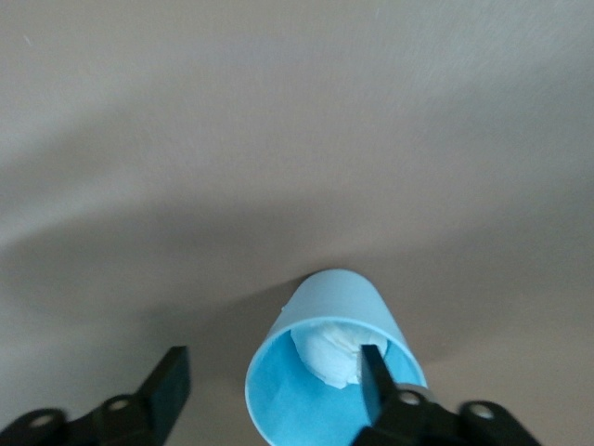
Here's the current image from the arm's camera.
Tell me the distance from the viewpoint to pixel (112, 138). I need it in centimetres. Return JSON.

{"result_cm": 21.3}

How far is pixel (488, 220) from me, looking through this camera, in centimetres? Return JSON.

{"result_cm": 19.9}

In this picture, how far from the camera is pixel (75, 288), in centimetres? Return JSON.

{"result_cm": 24.2}

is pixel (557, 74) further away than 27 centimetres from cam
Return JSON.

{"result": false}

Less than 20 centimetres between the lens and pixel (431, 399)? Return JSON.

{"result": true}

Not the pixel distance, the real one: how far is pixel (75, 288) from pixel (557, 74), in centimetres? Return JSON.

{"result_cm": 31.2}

